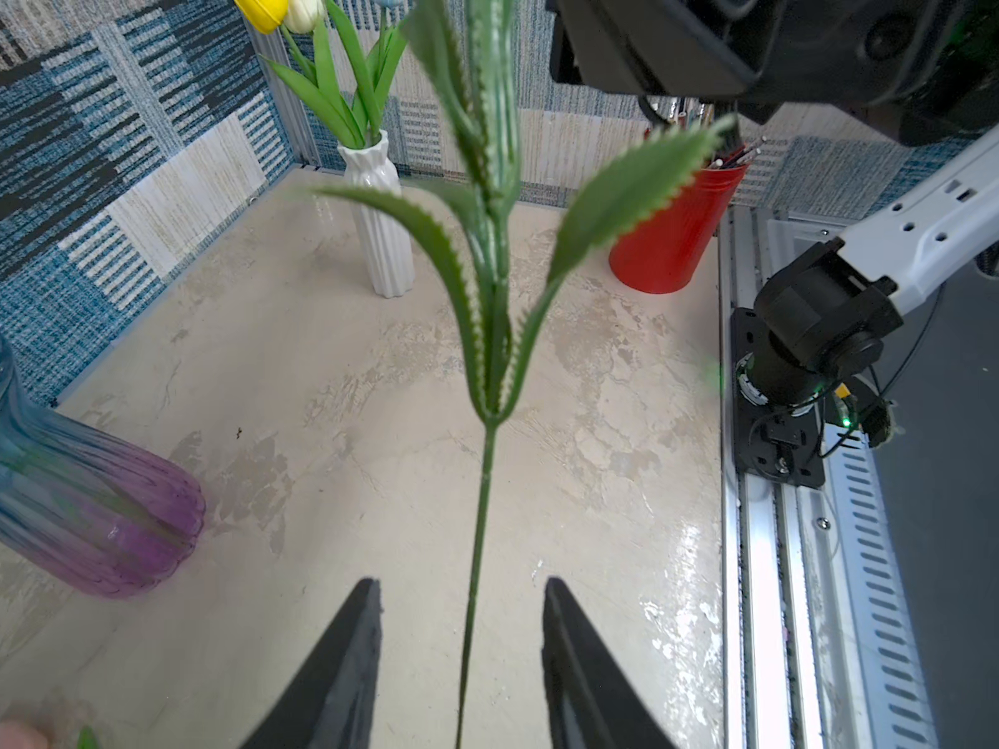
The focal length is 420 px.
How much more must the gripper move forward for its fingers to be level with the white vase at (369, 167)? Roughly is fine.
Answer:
About 40 centimetres.
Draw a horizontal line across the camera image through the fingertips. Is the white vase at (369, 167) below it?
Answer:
No.
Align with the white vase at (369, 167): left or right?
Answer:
Left.
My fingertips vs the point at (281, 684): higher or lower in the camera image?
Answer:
Higher.
